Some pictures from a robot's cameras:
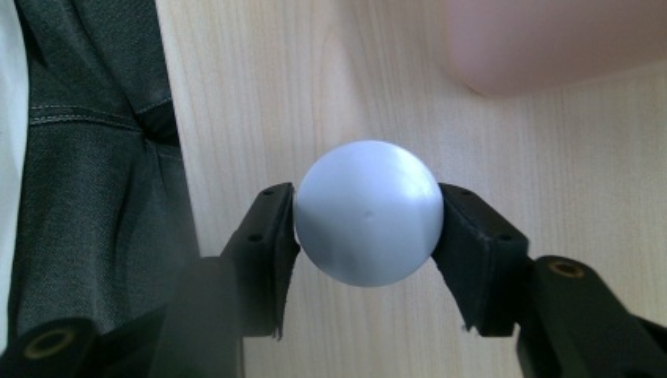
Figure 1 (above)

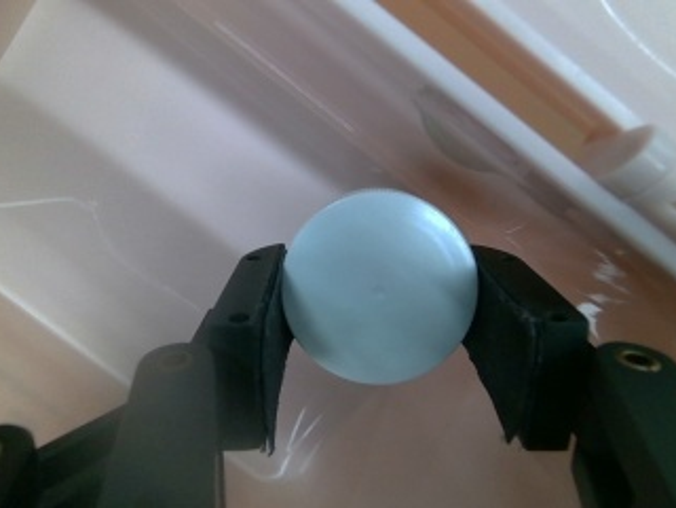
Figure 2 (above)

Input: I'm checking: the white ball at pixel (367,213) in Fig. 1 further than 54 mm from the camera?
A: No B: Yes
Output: B
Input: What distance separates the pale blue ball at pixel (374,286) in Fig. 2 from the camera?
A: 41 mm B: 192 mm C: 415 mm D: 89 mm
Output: D
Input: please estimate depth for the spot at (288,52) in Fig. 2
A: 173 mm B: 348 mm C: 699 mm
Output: A
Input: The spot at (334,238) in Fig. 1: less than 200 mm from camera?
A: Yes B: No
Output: A
